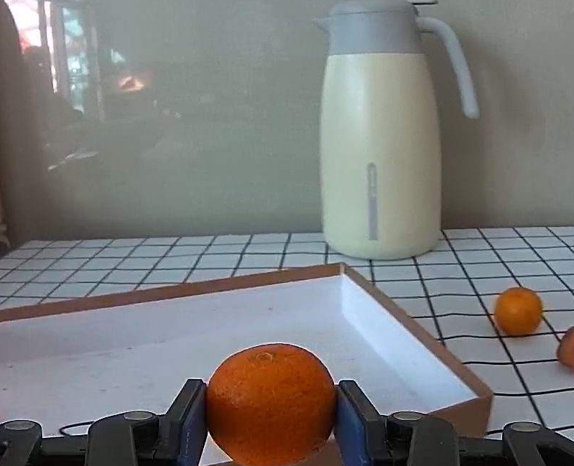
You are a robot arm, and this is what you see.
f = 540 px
how much further back is the spot at (402, 111) compared to the tray seen at (417, 342) -> 209 mm
How far does the camera sit from the spot at (17, 81)? -> 697 mm
Guess how far the orange seen at (271, 405) is from the lens. -> 126 mm
How far does the tray seen at (417, 342) sit from the spot at (261, 454)? -> 212 mm
